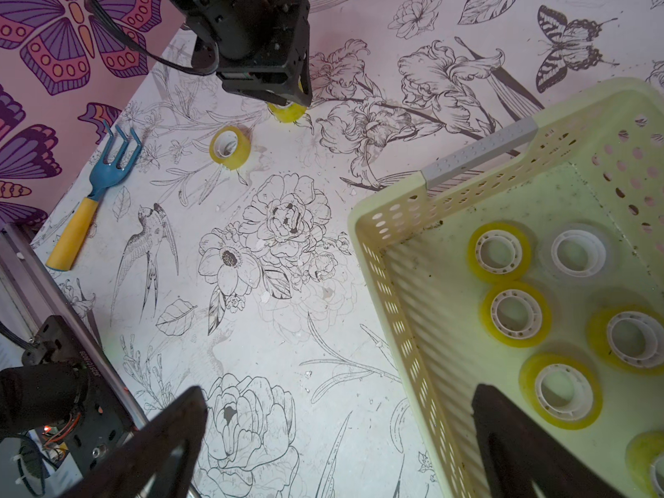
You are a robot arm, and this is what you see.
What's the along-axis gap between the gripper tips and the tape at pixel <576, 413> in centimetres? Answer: 7.3cm.
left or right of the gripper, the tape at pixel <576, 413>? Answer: Right.
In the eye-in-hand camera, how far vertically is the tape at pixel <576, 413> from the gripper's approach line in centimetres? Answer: Down by 11.0cm.
